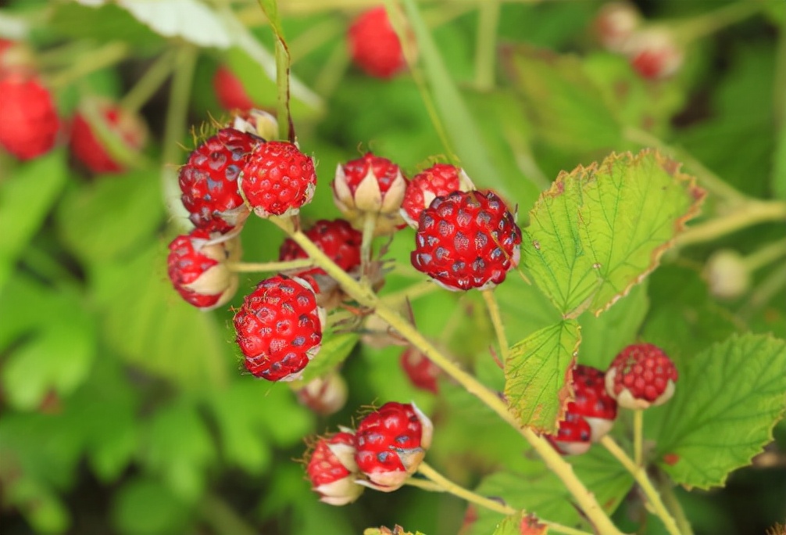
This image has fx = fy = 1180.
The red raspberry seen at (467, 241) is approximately 0.5 inches in width.
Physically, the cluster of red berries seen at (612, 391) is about 0.7 inches in length.
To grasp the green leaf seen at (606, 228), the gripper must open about 0.6 inches.
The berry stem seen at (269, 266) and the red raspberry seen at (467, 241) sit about 1.0 inches from each other.
